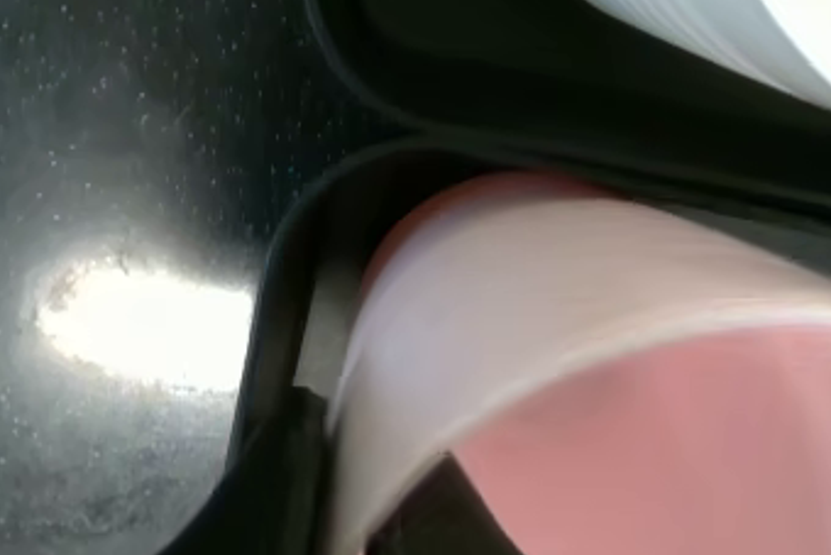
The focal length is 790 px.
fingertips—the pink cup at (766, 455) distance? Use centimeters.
Close to 8 cm.

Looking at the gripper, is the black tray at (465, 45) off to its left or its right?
Right, as far as I can tell.

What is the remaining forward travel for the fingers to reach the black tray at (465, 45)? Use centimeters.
7 cm along the approach axis.

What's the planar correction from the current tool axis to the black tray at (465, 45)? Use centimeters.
Go 2 cm to the right and 3 cm up.

